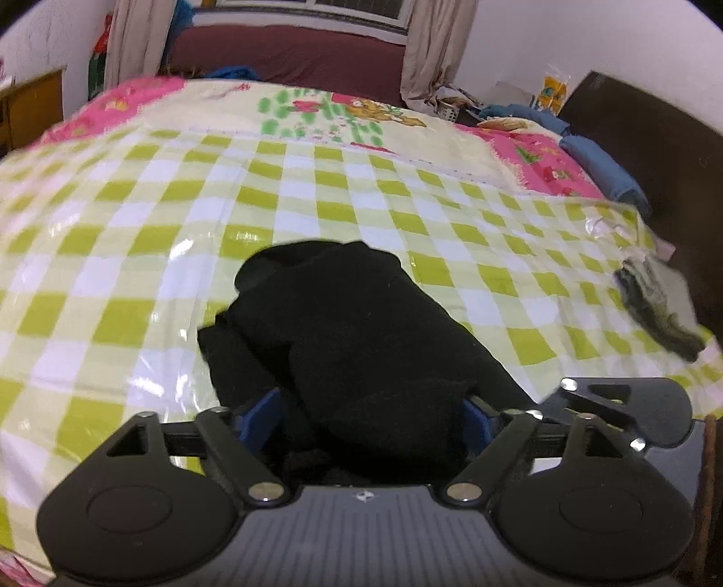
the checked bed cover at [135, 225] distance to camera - 31 centimeters.
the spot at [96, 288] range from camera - 25 centimeters.
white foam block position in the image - White foam block not found.
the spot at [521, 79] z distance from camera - 163 centimeters.
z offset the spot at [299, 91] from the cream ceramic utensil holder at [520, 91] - Not in frame.
